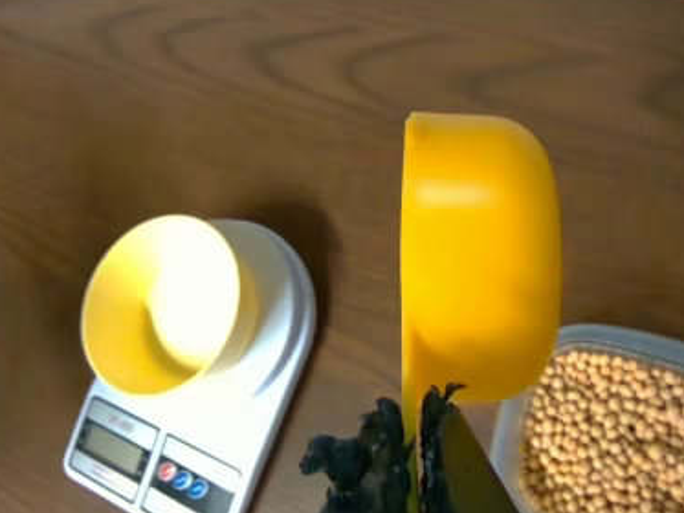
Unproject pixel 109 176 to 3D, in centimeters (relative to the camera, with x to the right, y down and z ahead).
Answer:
(-20.9, -7.3, 55.7)

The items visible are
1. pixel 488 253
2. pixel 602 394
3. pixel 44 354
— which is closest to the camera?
pixel 488 253

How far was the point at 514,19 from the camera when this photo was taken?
46.0cm

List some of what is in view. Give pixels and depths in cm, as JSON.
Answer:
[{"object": "scale", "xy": [209, 446], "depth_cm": 42.0}, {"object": "scoop", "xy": [479, 255], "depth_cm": 9.9}, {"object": "bowl", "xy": [164, 301], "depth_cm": 44.2}]

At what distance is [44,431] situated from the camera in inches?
19.66

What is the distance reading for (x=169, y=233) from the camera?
41.7 centimetres

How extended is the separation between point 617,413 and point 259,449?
22.9 centimetres

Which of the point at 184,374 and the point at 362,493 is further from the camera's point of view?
the point at 184,374

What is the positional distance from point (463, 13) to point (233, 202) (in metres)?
0.24

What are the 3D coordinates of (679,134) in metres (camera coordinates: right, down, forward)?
(0.233, -0.084, 0.388)

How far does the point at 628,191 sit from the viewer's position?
0.39 meters

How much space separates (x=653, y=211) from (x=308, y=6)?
34.6 cm

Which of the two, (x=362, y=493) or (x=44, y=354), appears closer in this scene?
(x=362, y=493)

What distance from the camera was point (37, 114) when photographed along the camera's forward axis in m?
0.62

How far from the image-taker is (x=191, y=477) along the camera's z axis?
0.42 m

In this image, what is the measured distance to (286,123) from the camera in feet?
1.66

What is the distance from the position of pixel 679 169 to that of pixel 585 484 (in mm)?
220

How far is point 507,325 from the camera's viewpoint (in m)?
0.10
